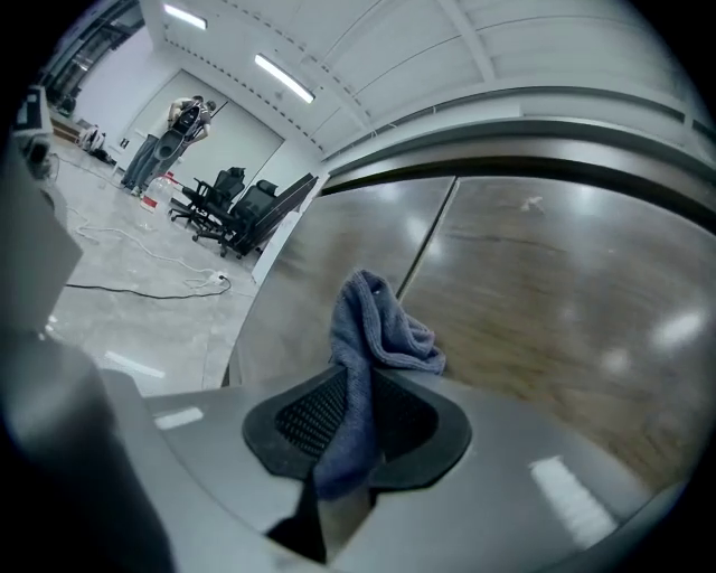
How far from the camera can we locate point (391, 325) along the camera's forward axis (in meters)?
0.102

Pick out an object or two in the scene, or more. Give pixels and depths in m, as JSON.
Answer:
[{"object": "blue-grey cloth", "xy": [375, 326], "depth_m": 0.101}]

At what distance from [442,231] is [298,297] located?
0.204 metres

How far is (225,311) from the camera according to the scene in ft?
2.501

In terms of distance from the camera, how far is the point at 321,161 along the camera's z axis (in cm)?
310.9

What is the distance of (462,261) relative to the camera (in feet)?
0.341

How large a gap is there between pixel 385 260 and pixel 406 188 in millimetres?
99

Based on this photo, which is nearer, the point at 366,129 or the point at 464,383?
the point at 464,383

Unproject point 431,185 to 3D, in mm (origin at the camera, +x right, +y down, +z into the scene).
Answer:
(72, -106, 155)

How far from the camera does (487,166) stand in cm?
12.0

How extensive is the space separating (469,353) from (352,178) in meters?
0.334

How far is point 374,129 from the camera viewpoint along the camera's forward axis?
72.85 inches

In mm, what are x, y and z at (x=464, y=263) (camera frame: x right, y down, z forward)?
(68, -15, 102)

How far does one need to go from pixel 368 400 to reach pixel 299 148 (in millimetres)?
4168

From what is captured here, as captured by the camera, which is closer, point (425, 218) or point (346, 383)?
point (346, 383)

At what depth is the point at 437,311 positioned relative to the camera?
10.2cm

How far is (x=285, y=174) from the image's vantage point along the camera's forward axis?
2820 mm
